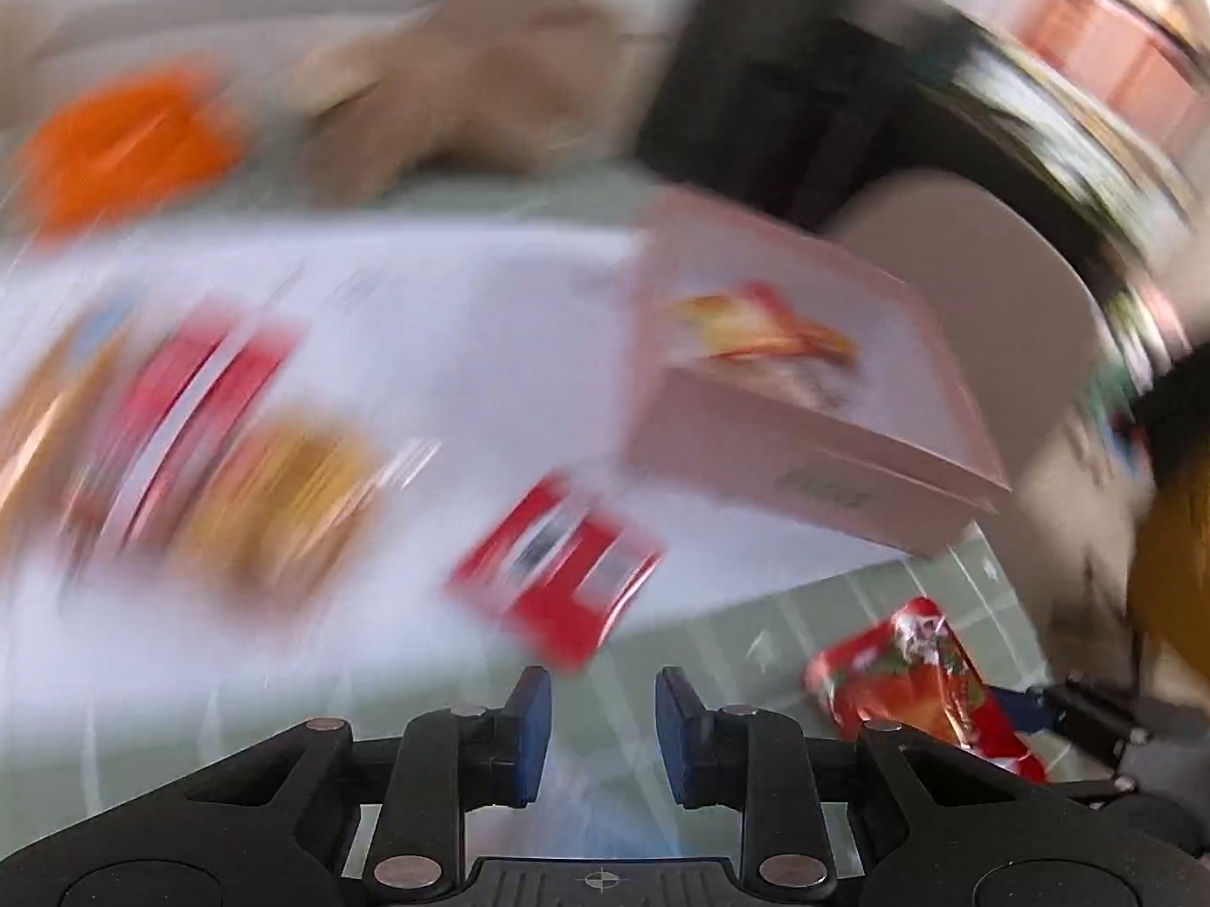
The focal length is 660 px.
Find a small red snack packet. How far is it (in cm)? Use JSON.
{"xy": [561, 568], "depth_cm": 25.9}
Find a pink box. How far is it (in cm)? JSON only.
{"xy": [901, 466], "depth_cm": 28.6}
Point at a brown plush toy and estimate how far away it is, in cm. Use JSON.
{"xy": [502, 76], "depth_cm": 38.9}
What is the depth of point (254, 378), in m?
0.253
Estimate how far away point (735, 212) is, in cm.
38.8
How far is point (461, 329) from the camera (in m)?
0.325
